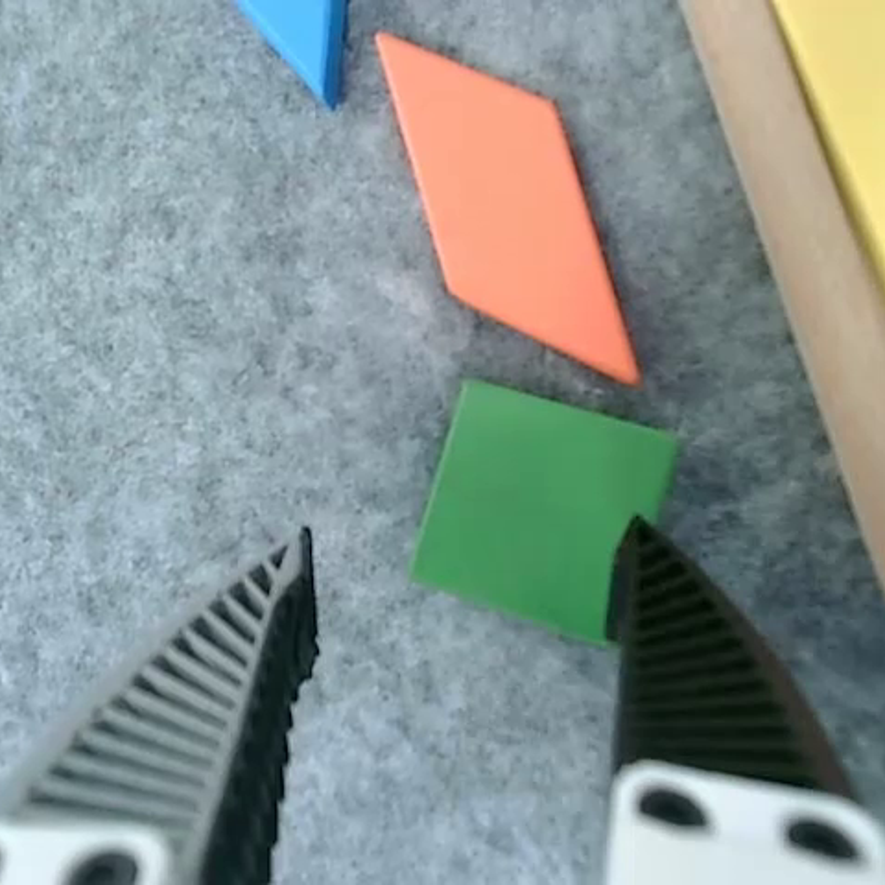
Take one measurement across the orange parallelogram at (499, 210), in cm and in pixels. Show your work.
Actual size ≈ 2.5 cm
Opposite edges: (431, 232), (580, 186)
Apparent size = √((580 - 431)² + (232 - 186)²) = 156 px
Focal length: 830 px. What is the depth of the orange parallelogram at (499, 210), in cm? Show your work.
Depth = focal length · actual size / apparent size = 830 · 2.5 / 156 = 13.3 cm
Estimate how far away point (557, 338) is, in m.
0.135
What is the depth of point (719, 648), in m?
0.096
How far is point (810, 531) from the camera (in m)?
0.132
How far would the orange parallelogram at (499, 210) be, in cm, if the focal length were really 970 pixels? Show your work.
Depth = focal length · actual size / apparent size = 970 · 2.5 / 156 = 15.5 cm
